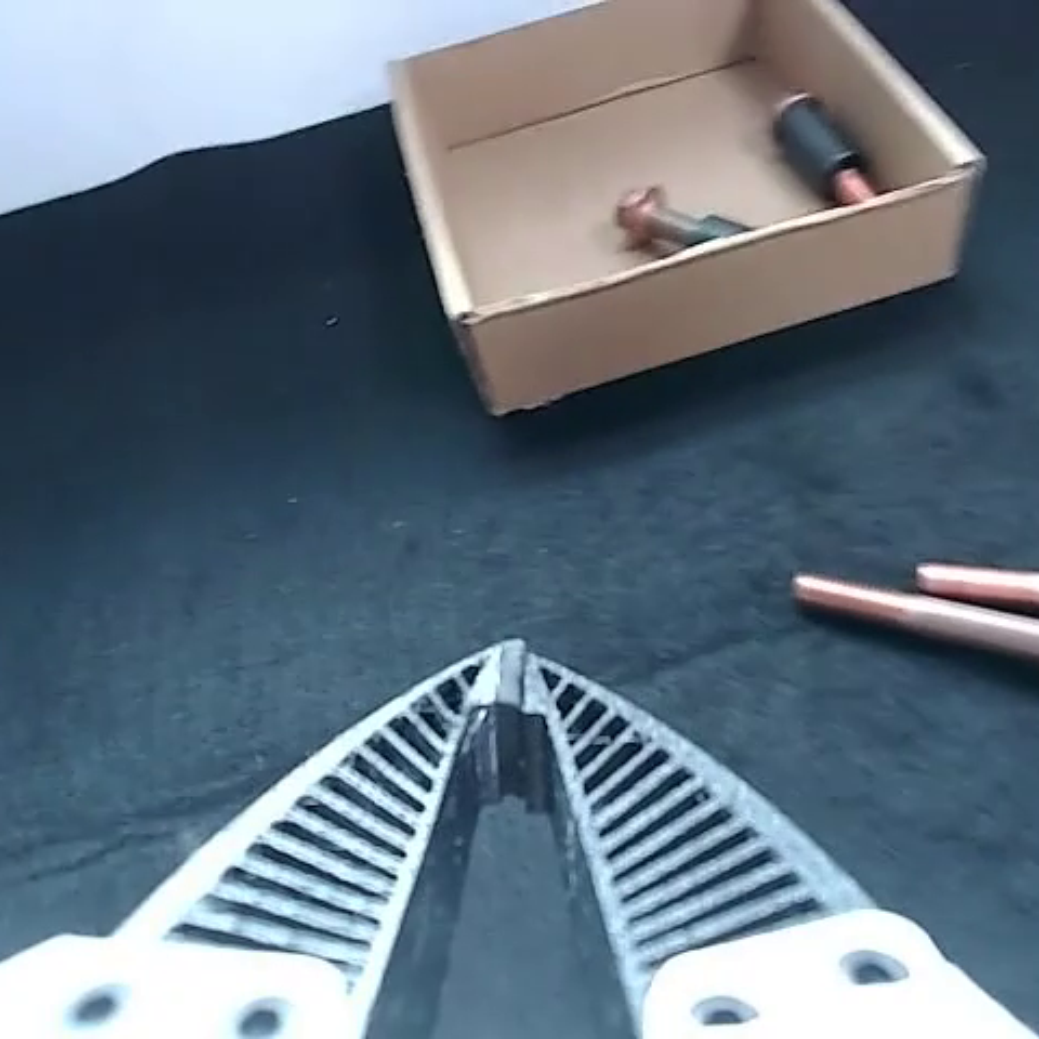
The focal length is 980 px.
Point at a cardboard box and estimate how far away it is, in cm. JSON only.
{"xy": [527, 128], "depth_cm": 37.5}
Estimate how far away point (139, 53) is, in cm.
38.1
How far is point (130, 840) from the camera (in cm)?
21.9
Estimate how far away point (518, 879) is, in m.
0.20
